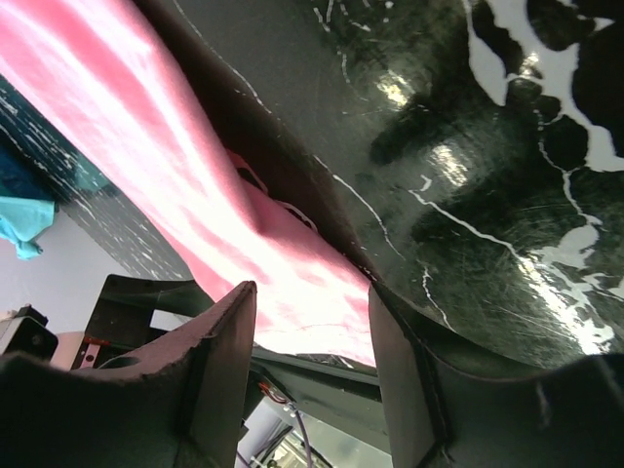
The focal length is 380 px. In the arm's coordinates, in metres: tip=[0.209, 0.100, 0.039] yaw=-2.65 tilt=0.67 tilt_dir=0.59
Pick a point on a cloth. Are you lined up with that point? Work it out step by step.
Cloth: pixel (90, 62)
Where the gripper would land if lowered straight down: (356, 237)
Error right in the picture ≈ -0.135 m
Error up in the picture ≈ 0.043 m
Picture right, in the arm's axes = (cos(yaw), sin(yaw)) = (cos(-2.65), sin(-2.65)) = (-0.882, -0.472)
Picture up, in the arm's axes = (-sin(yaw), cos(yaw)) = (0.472, -0.882)
Move = error right × picture right + error up × picture up = -0.135 × (-0.882, -0.472) + 0.043 × (0.472, -0.882) = (0.139, 0.026) m
Goal = tip + move = (0.209, 0.100) + (0.139, 0.026) = (0.348, 0.126) m
Distance to move = √(0.139² + 0.026²) = 0.141 m
Lined up (within 0.02 m)? 0.141 ≥ 0.02, so no
